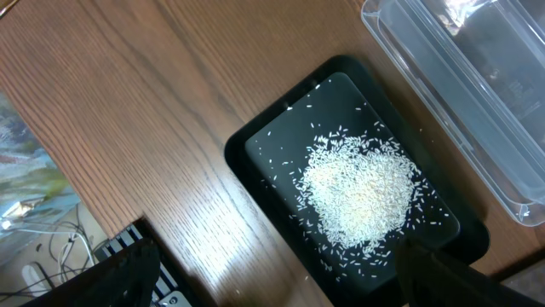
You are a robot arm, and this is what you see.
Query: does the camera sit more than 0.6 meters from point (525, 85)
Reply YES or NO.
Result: NO
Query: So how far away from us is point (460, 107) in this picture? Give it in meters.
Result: About 0.323 meters
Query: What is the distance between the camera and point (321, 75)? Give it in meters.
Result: About 0.337 meters
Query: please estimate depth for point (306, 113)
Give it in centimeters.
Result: About 34.8 centimeters
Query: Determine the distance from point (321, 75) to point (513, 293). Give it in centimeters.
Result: About 30.3 centimeters
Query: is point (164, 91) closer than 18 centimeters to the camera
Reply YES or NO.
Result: NO
